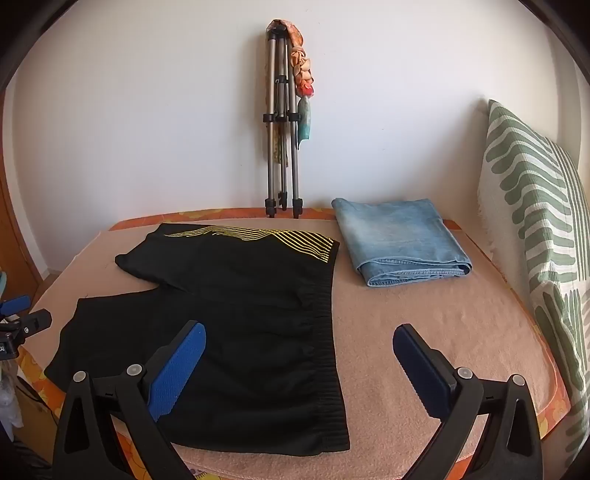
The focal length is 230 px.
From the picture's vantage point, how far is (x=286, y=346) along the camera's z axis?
9.94 inches

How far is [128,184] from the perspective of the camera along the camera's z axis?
0.564 m

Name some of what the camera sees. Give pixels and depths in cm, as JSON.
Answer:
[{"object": "waistband", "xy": [325, 318], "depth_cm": 28.4}, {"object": "bed", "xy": [424, 318], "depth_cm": 28.9}]

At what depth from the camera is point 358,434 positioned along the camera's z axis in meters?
0.166

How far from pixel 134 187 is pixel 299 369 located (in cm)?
72.3

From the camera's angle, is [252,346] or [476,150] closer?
[252,346]

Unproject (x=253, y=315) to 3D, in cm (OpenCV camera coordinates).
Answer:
(-5.9, 8.0, 29.2)

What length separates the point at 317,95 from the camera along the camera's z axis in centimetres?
44.7

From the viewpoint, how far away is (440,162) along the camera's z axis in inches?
19.97

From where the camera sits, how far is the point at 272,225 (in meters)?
0.514

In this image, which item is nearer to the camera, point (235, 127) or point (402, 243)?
point (402, 243)

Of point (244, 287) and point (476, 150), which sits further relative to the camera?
point (476, 150)

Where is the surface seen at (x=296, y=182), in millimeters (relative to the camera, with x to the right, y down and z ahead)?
(-4, -169, 513)

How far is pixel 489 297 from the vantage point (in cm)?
31.1

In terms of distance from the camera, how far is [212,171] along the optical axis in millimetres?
553

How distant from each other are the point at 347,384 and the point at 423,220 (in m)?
0.411

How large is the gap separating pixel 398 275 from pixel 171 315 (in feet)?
1.149

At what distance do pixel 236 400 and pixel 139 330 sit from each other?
6.44 inches
